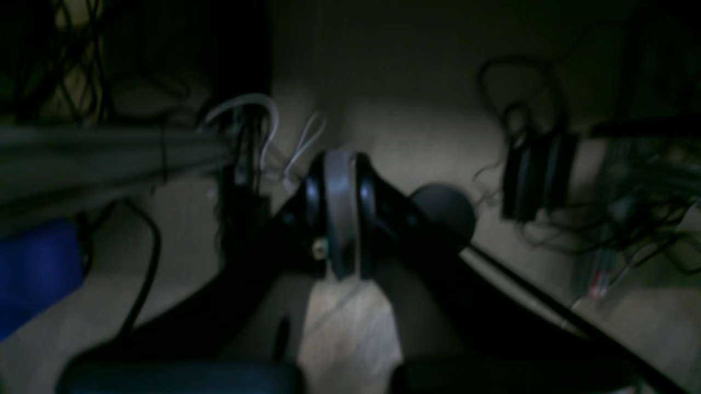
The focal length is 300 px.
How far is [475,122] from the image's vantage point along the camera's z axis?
0.330 m

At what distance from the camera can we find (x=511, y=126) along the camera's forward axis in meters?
0.335

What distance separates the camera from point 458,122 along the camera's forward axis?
328 millimetres

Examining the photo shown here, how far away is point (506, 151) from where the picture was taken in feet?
1.118

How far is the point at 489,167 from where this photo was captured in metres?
0.342
